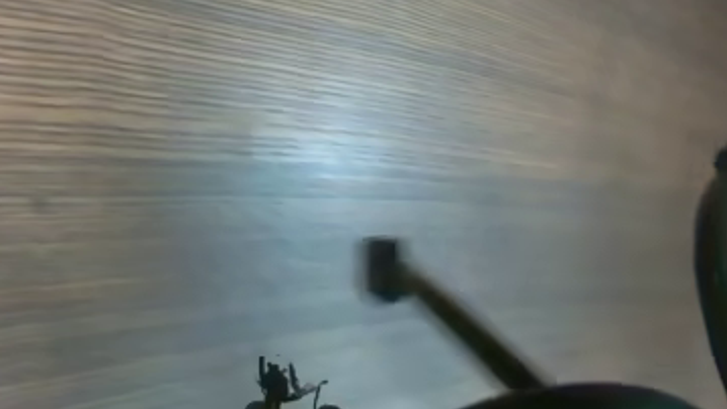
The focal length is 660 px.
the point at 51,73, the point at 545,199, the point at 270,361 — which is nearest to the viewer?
the point at 51,73

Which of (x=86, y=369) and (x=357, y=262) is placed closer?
(x=86, y=369)

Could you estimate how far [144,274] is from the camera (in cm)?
23.9

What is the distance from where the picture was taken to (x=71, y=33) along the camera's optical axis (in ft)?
0.667

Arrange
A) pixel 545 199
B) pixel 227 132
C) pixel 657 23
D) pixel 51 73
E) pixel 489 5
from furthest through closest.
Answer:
pixel 657 23 > pixel 545 199 > pixel 489 5 > pixel 227 132 > pixel 51 73

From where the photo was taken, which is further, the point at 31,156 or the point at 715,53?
the point at 715,53

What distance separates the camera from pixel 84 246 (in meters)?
0.221

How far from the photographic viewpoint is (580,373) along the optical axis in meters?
0.509

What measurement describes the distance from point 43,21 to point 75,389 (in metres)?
0.129

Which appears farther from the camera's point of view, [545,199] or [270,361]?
[545,199]

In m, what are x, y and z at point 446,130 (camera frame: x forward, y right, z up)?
(0.342, 0.041, 0.038)

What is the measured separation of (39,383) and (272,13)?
162mm

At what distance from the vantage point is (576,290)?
18.69 inches

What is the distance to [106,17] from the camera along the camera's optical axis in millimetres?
210

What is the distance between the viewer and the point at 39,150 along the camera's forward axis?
20.3 centimetres

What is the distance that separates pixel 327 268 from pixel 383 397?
93 millimetres

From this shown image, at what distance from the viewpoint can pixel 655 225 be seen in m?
0.542

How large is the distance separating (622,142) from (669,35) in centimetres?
8.9

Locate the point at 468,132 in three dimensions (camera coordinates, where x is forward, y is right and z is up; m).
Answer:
(0.356, 0.055, 0.038)

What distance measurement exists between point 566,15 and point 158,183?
271 millimetres

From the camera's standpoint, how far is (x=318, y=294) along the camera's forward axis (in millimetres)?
304

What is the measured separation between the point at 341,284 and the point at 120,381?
0.112 meters

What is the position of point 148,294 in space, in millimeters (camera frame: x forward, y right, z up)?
(242, -81, -34)
